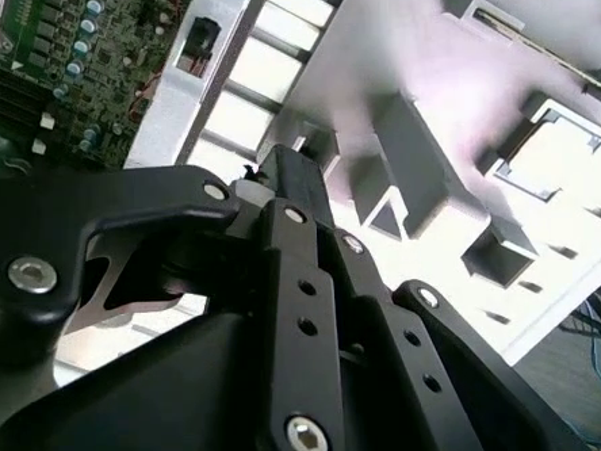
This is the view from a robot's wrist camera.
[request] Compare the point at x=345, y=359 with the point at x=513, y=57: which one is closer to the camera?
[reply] the point at x=345, y=359
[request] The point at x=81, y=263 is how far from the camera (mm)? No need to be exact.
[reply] 77 mm
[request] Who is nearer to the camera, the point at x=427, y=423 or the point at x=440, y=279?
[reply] the point at x=427, y=423
